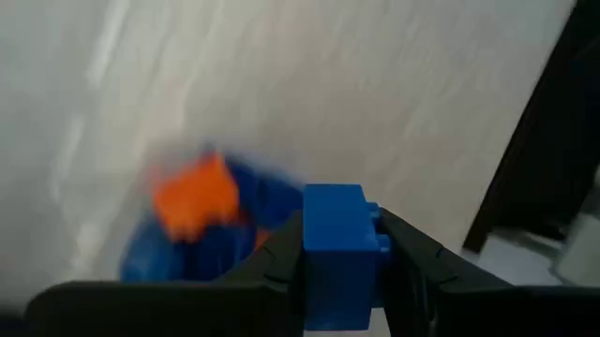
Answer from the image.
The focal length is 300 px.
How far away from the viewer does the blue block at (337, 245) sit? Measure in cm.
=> 7.5 centimetres
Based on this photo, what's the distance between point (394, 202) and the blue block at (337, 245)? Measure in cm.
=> 17.7 centimetres
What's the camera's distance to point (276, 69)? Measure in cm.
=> 19.5 centimetres
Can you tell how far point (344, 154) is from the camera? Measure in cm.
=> 22.0 centimetres
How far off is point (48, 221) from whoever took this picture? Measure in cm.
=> 17.1 centimetres
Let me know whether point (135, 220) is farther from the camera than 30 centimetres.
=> no
